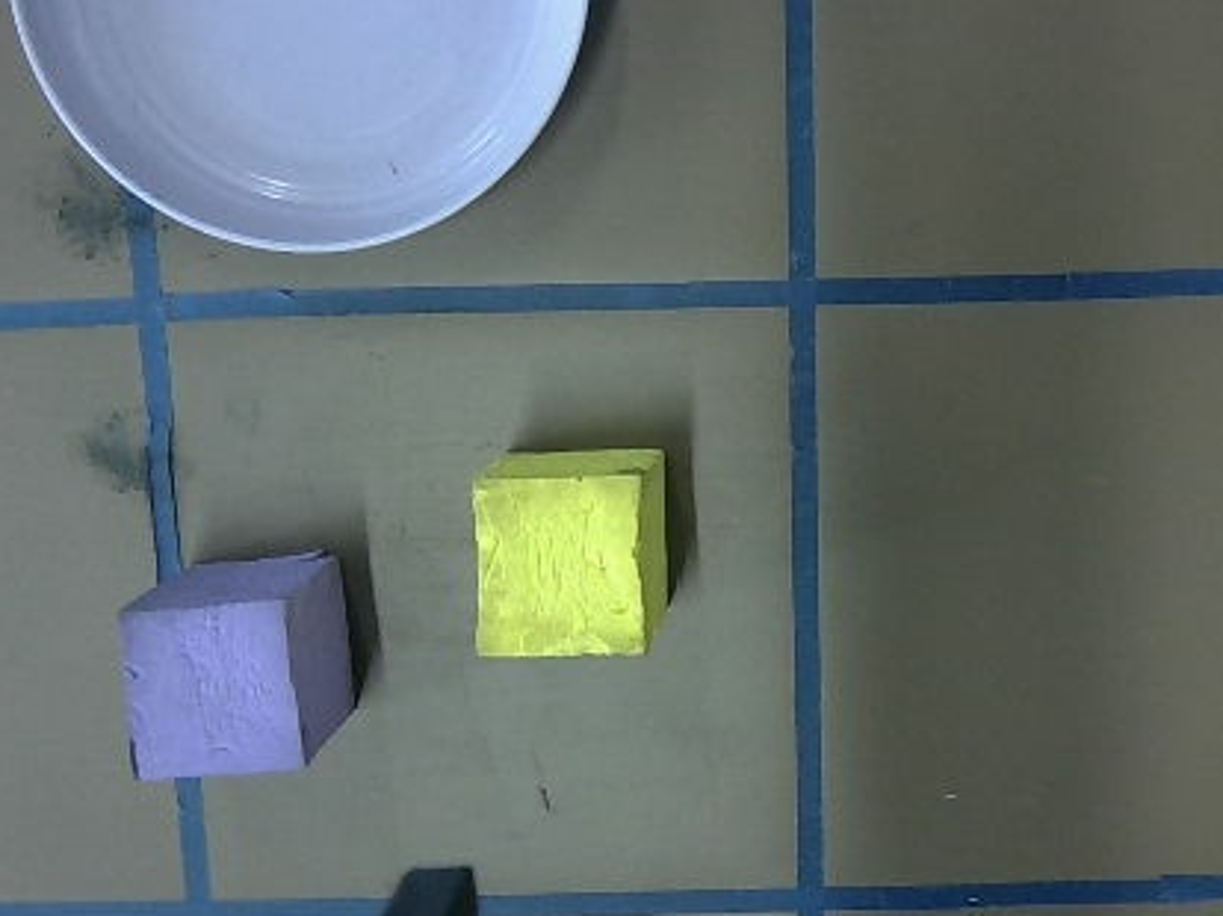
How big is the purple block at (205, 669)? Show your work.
Real span ≈ 7.3 cm
Edge pixels: (127, 677), (345, 657)
Span in pixels = √((345 − 127)² + (677 − 657)²) = 219 px
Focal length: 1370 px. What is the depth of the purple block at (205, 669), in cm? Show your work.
Depth = focal length × real span ÷ span in pixels = 1370 × 7.3 ÷ 219 = 45.7 cm
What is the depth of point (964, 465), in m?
0.514
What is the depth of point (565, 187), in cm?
50.0
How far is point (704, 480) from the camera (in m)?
0.515
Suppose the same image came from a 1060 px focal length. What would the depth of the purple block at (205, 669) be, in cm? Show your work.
Depth = focal length × real span ÷ span in pixels = 1060 × 7.3 ÷ 219 = 35.3 cm
